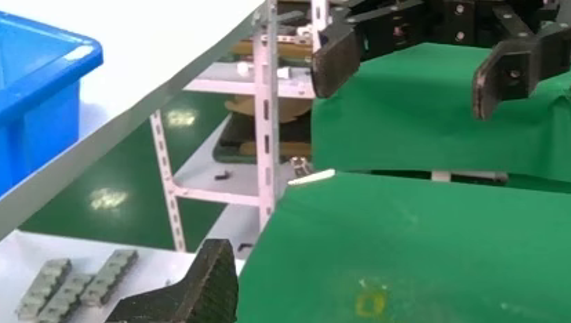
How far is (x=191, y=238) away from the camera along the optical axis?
2.261 m

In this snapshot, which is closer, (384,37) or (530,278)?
(384,37)

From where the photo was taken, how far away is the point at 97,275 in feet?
2.939

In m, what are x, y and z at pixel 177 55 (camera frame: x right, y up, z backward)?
(-0.100, 0.099, -0.611)

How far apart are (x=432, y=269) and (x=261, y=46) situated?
365 mm

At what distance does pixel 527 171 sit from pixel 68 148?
123.5 cm

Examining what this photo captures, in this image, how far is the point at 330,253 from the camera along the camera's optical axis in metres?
0.768

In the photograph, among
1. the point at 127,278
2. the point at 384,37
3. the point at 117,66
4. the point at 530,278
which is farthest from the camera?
the point at 127,278

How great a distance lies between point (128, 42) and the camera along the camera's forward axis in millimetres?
637

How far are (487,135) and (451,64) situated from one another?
196 mm

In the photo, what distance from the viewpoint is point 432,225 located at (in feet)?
2.683

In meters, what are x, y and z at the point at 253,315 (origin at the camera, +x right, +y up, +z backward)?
(-0.035, -0.173, -0.675)

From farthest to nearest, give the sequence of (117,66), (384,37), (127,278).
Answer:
(127,278) → (117,66) → (384,37)

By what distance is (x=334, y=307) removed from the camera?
68.1cm

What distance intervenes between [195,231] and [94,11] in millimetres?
1652

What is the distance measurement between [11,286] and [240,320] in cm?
40.8

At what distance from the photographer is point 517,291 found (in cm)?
68.7

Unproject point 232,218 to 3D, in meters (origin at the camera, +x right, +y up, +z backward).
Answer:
(-0.174, -0.200, -2.107)

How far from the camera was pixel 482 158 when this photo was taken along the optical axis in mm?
1447

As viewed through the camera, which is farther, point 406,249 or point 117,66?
point 406,249

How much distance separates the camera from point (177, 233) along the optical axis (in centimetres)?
194.6

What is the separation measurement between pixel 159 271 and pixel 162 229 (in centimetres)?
144.7
